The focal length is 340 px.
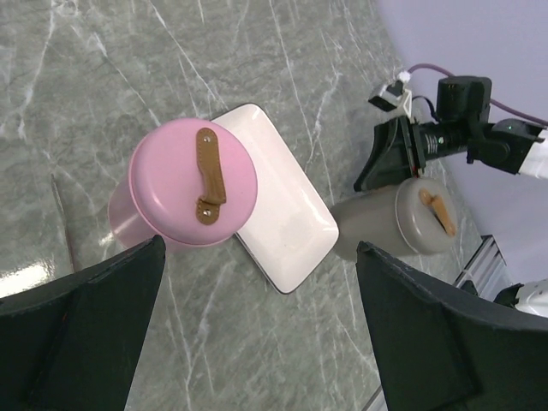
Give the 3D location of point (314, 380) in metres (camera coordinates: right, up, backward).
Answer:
(0.061, -0.251, -0.483)

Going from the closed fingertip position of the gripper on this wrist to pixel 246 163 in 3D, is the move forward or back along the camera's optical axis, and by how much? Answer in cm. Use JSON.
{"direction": "forward", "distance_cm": 15.1}

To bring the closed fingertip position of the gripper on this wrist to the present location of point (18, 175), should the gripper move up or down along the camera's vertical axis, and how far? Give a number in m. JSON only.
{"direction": "up", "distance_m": 0.050}

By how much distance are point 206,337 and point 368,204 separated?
0.942 feet

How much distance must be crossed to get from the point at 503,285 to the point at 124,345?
99.1 cm

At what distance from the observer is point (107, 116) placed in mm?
399

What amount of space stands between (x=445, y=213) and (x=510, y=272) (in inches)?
24.54

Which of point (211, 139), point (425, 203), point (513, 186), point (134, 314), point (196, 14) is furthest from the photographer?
point (513, 186)

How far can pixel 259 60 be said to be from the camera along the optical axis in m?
0.55

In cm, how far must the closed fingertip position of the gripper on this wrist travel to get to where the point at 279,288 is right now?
31.0

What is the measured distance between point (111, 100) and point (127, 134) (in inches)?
1.75

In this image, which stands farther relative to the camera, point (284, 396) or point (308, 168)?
point (308, 168)

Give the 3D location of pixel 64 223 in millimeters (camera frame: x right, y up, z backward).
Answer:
(-220, -17, -352)

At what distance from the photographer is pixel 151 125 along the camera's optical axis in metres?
0.43

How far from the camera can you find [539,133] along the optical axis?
463 mm

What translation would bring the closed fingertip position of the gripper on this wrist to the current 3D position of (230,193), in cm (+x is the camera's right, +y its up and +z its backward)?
(-3.0, 2.9, -13.4)

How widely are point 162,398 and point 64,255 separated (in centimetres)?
18.9

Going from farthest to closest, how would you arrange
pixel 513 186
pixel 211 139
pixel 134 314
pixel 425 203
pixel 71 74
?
pixel 513 186
pixel 425 203
pixel 71 74
pixel 211 139
pixel 134 314

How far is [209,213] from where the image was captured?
26.6 centimetres

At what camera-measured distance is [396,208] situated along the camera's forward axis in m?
0.44

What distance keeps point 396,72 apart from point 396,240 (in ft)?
1.66

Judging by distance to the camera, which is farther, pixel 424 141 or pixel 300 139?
pixel 300 139

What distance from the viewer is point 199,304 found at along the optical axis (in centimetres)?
41.4

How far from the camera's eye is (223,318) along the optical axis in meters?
0.43

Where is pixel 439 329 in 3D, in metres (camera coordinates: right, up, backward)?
(0.038, -0.027, -0.075)

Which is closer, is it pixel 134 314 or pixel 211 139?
pixel 134 314

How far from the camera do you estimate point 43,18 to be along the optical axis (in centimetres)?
38.1
